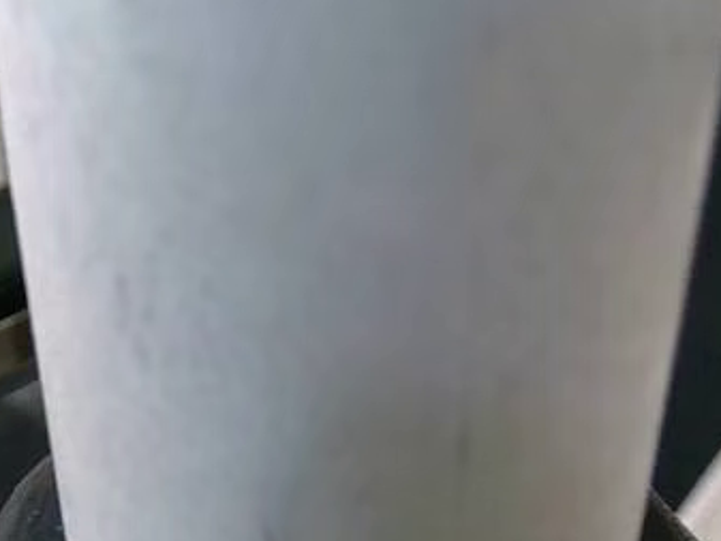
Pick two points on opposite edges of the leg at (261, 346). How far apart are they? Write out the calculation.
Real span: about 4.4 cm
Edge pixels: (37, 346), (672, 346)
Span in pixels = 672 - 37 = 635 px
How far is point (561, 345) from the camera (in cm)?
5.5
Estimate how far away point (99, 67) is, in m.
0.051
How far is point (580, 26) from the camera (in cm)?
4.8
